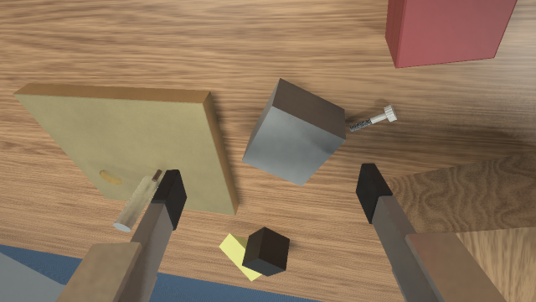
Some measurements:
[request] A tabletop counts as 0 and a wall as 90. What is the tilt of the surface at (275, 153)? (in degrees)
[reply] 0°
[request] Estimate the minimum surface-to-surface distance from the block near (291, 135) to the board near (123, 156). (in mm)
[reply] 24 mm
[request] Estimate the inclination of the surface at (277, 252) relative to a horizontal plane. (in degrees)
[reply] 90°
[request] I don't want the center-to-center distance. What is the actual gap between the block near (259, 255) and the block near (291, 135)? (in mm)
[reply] 129 mm
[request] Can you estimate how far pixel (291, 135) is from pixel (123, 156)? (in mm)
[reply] 155 mm
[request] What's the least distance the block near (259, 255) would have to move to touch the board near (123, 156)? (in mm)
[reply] 50 mm
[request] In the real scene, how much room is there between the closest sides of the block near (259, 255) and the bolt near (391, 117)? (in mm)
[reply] 171 mm
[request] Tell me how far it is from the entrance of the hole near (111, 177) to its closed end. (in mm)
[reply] 6 mm
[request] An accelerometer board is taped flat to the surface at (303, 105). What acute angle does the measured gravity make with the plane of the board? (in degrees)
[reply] 0°
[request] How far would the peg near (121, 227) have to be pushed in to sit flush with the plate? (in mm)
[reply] 48 mm
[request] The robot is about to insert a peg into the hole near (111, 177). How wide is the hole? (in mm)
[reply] 22 mm
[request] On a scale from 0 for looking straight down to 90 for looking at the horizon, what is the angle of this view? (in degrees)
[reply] 47°
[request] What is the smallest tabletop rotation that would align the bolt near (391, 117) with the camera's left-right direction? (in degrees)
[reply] 38°
